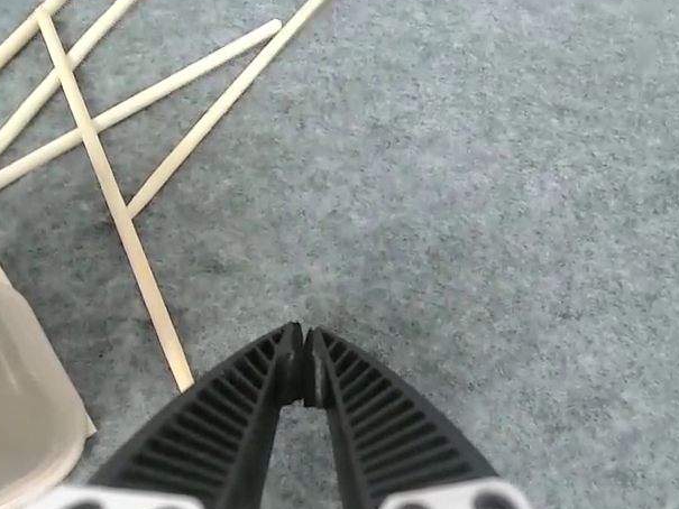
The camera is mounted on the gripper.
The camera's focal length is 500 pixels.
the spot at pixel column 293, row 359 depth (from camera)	127 mm
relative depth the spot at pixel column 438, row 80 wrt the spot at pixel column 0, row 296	81 mm
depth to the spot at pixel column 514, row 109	254 mm
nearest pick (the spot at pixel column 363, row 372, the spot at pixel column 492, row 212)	the spot at pixel column 363, row 372
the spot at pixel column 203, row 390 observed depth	106 mm
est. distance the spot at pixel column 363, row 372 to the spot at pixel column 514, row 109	189 mm
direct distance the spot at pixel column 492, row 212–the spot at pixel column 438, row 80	79 mm
